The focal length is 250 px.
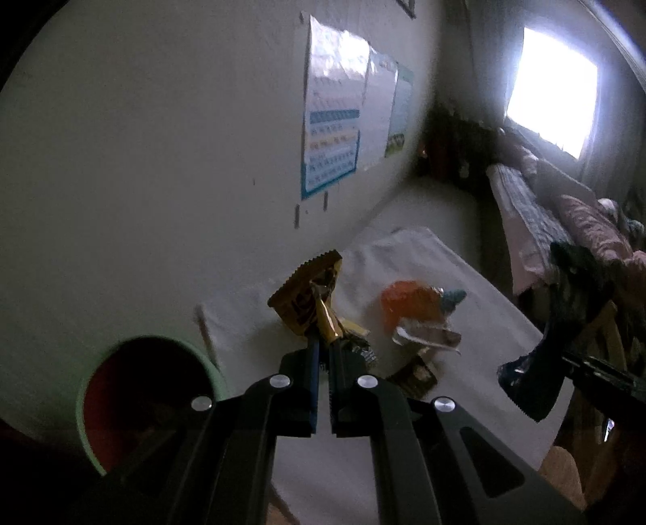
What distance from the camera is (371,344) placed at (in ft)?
1.133

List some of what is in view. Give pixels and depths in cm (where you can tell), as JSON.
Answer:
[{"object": "gold wrapper", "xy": [309, 297], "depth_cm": 13.5}, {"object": "bright window", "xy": [553, 96]}, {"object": "orange wrapper", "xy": [412, 302], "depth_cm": 36.2}, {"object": "white crumpled wrapper", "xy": [427, 334], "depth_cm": 31.8}, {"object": "dark packet", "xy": [416, 373], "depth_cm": 28.7}]

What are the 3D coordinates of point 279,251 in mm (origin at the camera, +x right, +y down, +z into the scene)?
(-138, -70, 786)

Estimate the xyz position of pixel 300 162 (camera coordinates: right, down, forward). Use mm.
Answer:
(-66, -323, 673)

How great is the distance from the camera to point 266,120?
489 mm

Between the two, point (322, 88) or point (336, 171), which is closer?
point (322, 88)

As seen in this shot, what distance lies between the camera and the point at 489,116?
5.579 feet

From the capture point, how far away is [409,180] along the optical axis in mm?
2038

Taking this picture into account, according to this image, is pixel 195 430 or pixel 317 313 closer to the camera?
pixel 195 430

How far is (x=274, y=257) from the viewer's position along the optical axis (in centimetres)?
77.5

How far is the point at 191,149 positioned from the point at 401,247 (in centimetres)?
46.9

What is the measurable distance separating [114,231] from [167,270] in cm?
15.5

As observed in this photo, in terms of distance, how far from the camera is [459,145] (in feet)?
6.484

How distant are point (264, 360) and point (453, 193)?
2333 mm

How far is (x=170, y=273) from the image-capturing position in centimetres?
44.8

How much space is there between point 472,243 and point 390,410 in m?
1.662

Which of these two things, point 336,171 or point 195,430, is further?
point 336,171

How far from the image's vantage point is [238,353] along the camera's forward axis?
315 millimetres
